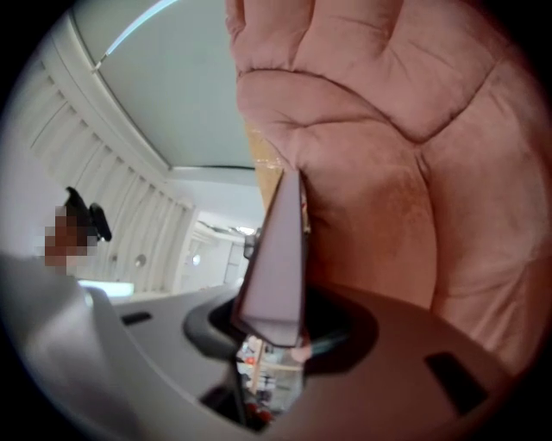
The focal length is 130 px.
Prompt: Of the point at (x=219, y=204) and the point at (x=200, y=158), which sits deeper in the scene?
Response: The point at (x=219, y=204).

Prompt: Please compute the straight-line distance between the point at (x=228, y=115) and the point at (x=200, y=158). In metres, please.
Response: 0.80 meters.

Prompt: does the point at (x=252, y=110) sit further than 0.2 meters away from the lens
Response: Yes.

